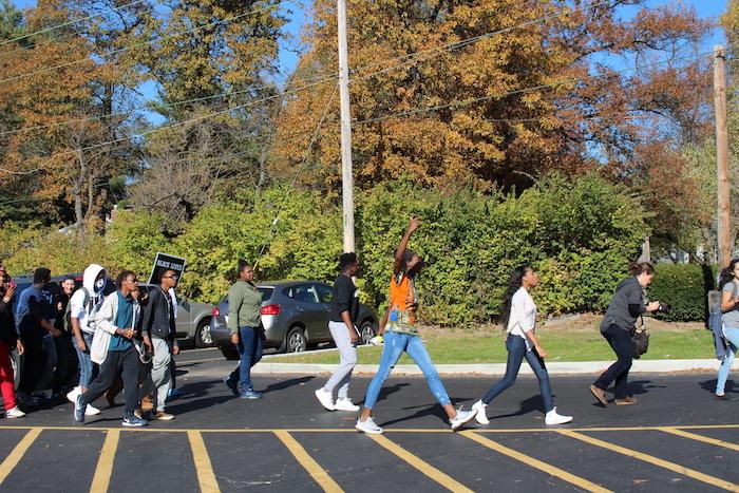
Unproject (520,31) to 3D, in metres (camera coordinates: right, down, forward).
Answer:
(4.96, -7.05, 27.41)

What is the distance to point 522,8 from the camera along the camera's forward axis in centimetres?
2819

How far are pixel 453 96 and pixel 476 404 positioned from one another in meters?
21.1

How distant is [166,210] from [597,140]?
17.4 m

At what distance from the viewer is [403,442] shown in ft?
25.9

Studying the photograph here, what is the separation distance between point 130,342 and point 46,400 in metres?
2.99

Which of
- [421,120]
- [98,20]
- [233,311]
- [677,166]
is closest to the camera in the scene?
[233,311]

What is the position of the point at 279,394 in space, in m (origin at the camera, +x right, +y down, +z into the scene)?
(-1.24, 2.03, 11.49)

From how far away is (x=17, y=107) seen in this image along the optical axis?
41844 millimetres

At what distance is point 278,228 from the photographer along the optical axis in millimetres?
22969

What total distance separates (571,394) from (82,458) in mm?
6053

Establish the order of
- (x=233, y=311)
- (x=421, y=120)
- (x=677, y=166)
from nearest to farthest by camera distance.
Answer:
1. (x=233, y=311)
2. (x=421, y=120)
3. (x=677, y=166)

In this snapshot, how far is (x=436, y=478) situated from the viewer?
255 inches

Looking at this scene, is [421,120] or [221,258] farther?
[421,120]

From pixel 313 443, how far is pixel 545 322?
14087mm

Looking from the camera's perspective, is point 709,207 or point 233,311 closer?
point 233,311

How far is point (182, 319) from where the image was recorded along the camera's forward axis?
19.8 metres

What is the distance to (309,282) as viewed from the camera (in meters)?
17.8

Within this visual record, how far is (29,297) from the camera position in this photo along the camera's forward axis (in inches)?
412

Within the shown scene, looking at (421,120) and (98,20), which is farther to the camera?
(98,20)

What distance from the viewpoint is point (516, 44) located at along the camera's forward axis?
27453 millimetres

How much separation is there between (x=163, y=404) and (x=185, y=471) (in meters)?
2.91

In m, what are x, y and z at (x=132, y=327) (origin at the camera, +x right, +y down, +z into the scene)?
(-2.55, 0.88, 9.02)
